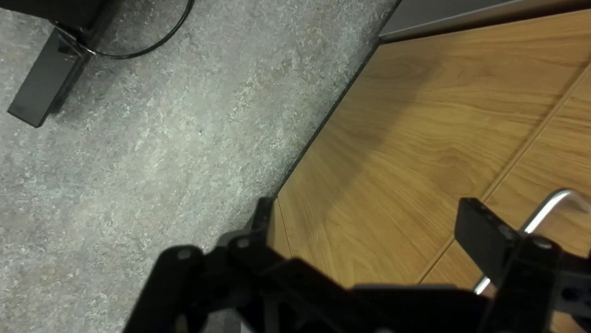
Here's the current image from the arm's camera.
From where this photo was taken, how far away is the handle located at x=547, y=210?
22.6 cm
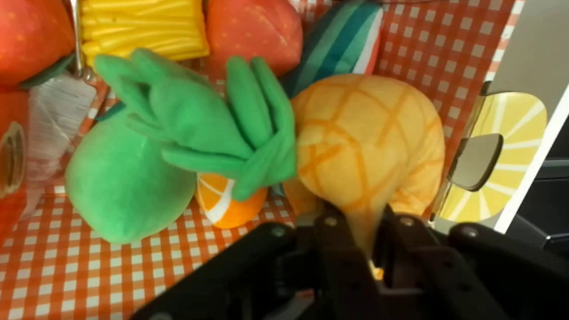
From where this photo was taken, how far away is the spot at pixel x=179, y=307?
8.8 cm
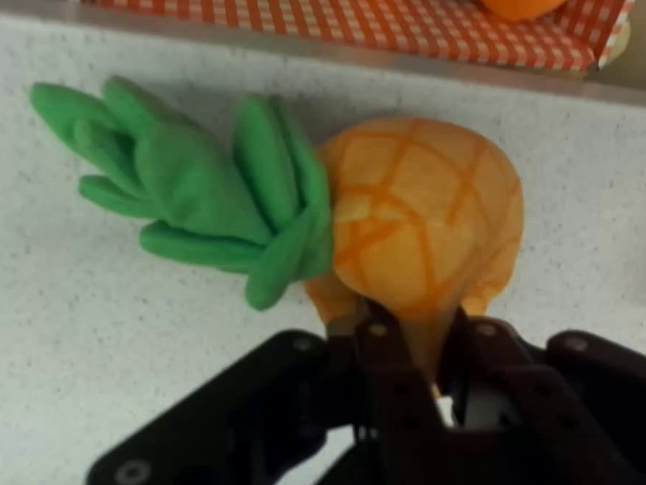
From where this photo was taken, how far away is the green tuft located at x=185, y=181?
13.7 cm
